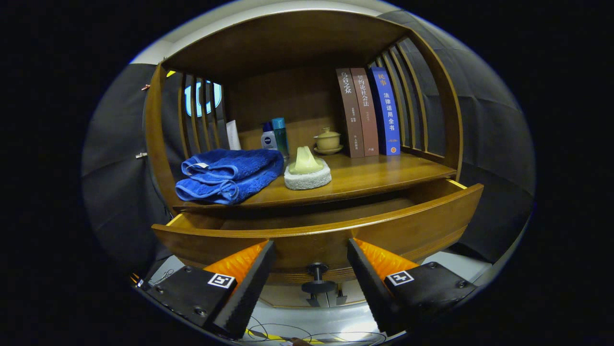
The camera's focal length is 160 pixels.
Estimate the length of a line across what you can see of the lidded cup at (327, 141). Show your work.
Physical size ≈ 6.8 cm
Opposite edges: (315, 141), (339, 141)
Size in the image = 339 - 315 = 24 px
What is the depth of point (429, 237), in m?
0.13
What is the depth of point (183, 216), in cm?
20.4
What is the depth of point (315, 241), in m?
0.13
